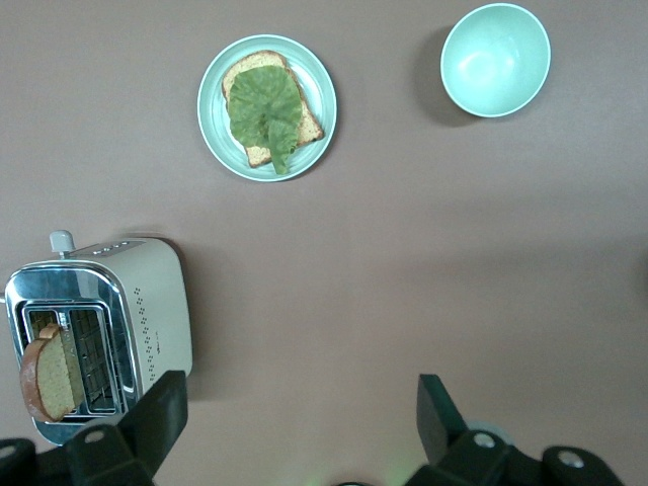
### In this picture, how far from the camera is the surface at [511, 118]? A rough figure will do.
Approximately 55 cm.

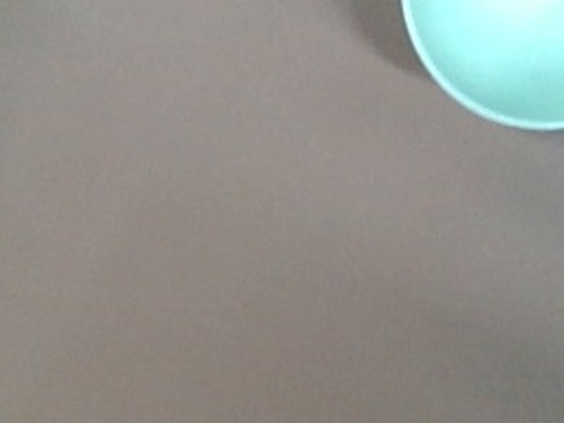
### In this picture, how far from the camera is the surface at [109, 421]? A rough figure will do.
Approximately 52 cm.

